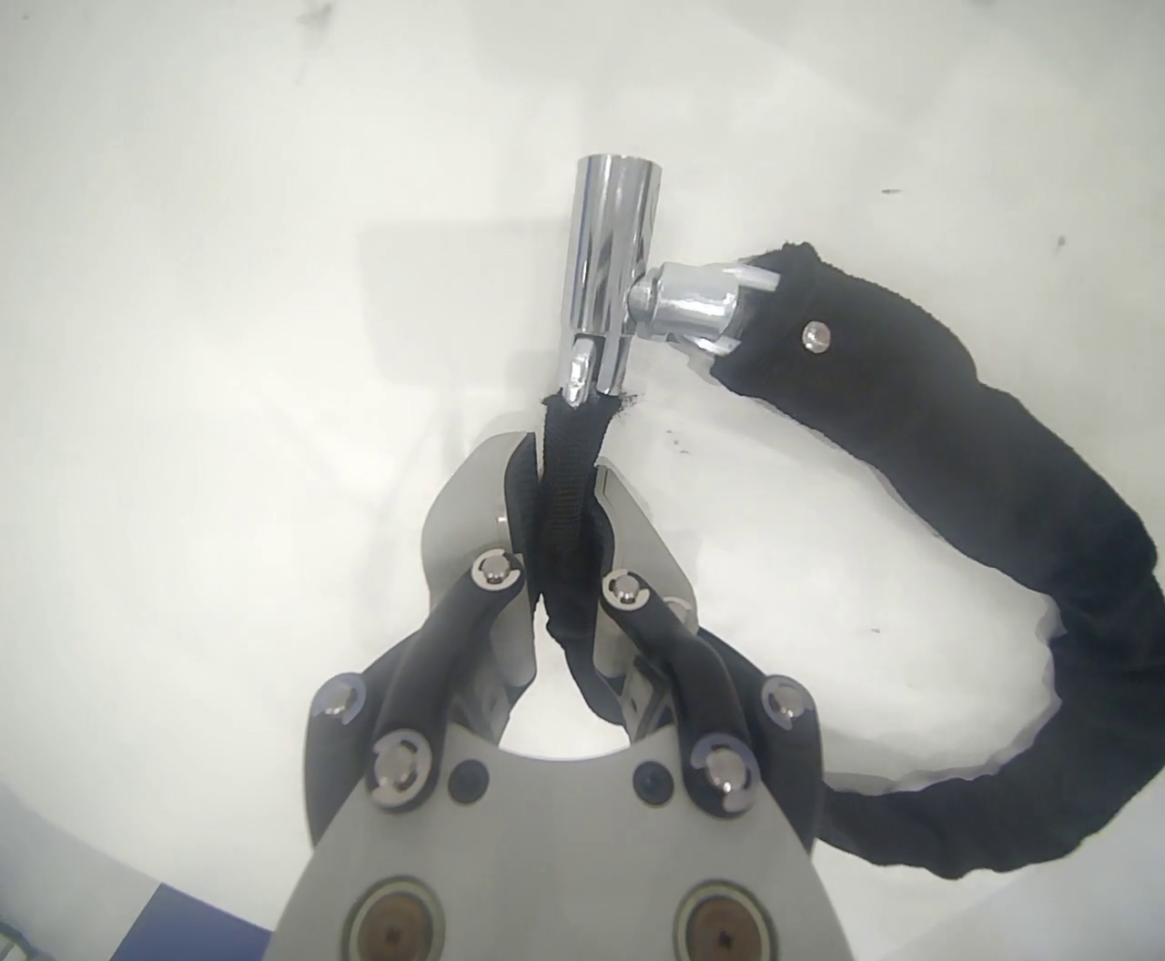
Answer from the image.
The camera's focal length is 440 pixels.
### depth from camera for the cylinder at (616, 191)
(Unit: cm) No need to be exact. Return JSON.
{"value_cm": 9}

### With the gripper opened to 3 cm, will the cylinder at (616, 191) fit between the fingers? Return JSON.
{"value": true}

